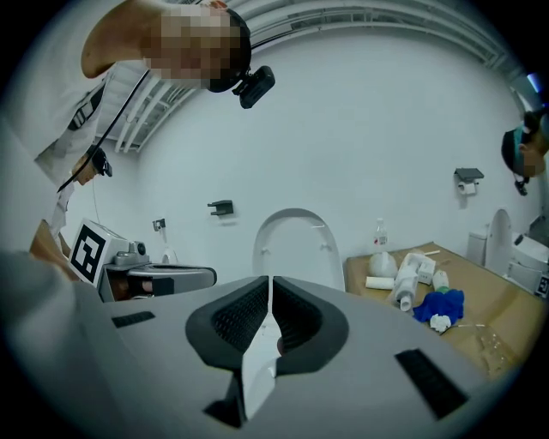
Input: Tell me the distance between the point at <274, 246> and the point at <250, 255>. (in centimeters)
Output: 40.3 cm.
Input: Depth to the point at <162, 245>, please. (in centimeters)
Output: 140.3 cm.
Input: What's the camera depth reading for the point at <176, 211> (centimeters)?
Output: 120.6 cm.
